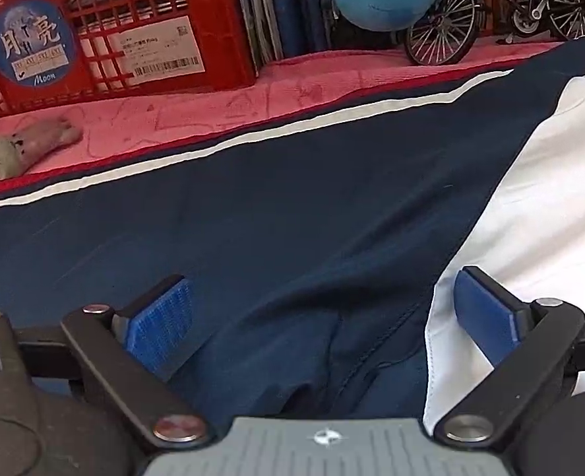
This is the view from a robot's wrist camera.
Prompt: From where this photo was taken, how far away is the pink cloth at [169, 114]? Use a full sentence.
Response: From where the picture was taken, the pink cloth at [169, 114] is about 29 cm away.

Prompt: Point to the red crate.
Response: [78, 28]

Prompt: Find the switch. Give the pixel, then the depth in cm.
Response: The camera can't see the switch from here.

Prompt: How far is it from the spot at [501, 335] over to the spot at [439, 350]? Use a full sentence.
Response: A string stretched from the spot at [501, 335] to the spot at [439, 350] would measure 2 cm.

